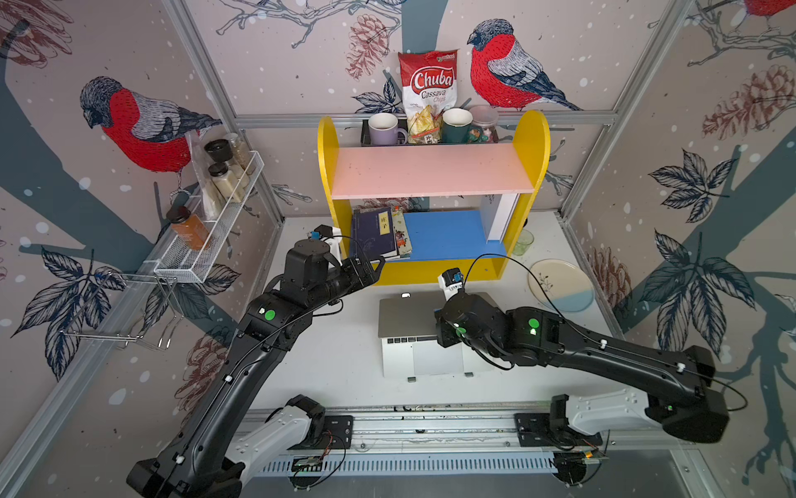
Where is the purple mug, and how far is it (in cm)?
(384, 130), 82.6 cm
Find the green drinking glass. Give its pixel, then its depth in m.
(525, 239), 1.105 m
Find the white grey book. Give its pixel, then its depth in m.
(504, 213), 0.865 m
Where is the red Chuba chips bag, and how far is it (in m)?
(428, 79), 0.794 m
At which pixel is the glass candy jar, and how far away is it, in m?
(485, 117), 0.858 m
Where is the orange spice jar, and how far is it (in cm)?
(187, 224), 66.4 cm
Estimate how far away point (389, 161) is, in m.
0.81
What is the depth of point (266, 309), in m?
0.45
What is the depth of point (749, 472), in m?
0.62
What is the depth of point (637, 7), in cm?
75.2
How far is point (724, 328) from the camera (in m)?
0.66
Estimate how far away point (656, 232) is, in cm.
82.8
